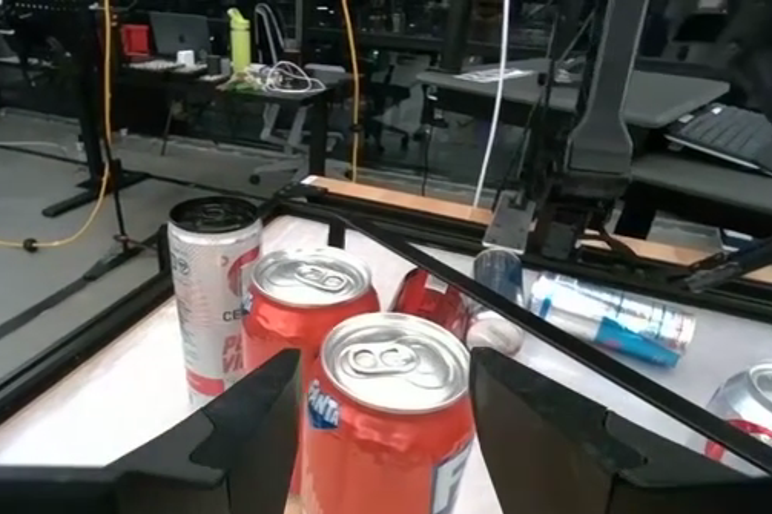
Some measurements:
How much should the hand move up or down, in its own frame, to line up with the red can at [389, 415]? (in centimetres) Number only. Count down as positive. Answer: 3.8
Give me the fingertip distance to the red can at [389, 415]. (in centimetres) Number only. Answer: 5.3
